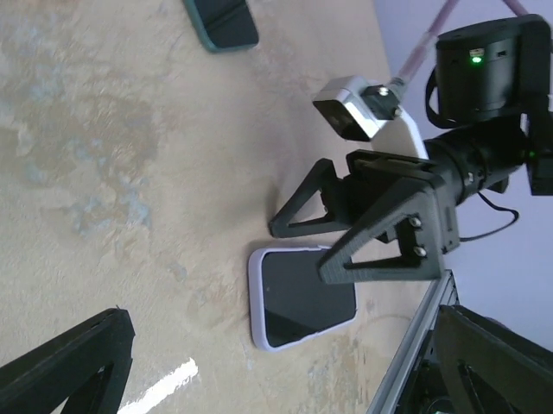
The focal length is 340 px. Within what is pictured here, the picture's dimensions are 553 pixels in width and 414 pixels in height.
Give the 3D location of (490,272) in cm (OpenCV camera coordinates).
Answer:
(44.5, 13.6, 70.0)

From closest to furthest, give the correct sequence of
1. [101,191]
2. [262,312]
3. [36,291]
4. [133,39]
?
[36,291] < [101,191] < [133,39] < [262,312]

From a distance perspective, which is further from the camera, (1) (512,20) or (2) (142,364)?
(1) (512,20)

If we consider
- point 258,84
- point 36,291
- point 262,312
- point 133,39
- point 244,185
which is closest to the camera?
point 36,291

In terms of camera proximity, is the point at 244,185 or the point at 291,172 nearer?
the point at 244,185

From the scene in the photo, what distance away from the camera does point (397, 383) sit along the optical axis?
0.427 metres

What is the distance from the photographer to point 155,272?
7.55 inches

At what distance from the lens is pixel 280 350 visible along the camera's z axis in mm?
264

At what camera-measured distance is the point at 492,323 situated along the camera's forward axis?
0.076 metres

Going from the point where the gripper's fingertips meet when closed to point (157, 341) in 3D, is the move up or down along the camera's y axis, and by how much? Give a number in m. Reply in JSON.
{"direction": "down", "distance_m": 0.040}

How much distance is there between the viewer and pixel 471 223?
69.3 cm

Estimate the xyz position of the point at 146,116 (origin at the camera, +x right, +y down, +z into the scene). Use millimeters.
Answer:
(-80, -55, 204)

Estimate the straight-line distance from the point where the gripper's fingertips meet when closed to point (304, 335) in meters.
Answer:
0.192

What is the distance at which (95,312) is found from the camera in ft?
0.536

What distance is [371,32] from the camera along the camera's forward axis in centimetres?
58.4

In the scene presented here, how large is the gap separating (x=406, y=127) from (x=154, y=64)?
169 mm

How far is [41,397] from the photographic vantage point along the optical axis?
0.062 m

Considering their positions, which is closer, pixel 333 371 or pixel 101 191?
pixel 101 191

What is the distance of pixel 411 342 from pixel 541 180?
33.5 centimetres

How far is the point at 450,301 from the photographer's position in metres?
0.703

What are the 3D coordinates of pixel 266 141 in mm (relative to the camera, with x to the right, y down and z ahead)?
(-10, -58, 294)

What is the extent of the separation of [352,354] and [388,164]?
22.0cm

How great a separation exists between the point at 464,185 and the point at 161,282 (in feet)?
0.709

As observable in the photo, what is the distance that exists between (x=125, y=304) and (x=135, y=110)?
111 mm

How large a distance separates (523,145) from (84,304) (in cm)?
31.1

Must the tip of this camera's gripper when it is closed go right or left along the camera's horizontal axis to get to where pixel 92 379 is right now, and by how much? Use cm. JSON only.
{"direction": "left", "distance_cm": 4.6}

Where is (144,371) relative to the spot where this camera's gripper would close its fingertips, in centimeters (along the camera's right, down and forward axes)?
(-7.2, 5.3, 8.2)
